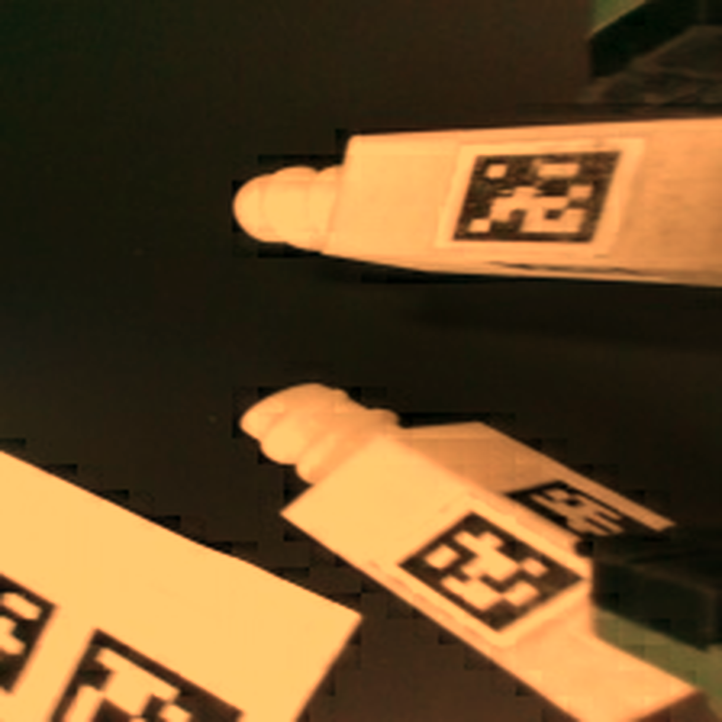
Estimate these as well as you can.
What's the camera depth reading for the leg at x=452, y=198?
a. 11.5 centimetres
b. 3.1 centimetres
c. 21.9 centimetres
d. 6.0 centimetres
a
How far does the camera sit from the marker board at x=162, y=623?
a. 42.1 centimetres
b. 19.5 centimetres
b
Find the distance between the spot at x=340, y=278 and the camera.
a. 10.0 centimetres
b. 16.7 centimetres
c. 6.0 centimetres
b
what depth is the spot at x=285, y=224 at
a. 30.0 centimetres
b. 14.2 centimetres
b
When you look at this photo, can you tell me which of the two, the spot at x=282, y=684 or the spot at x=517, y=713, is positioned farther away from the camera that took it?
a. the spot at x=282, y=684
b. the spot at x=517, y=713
a
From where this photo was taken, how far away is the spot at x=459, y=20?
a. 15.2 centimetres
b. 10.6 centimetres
a
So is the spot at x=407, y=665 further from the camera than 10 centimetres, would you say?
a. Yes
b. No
a
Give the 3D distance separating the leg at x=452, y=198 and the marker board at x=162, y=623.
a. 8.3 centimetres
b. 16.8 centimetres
b
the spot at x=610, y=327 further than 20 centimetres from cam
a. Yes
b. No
b
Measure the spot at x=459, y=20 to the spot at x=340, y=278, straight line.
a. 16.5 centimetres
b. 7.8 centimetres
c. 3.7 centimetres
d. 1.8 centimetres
b
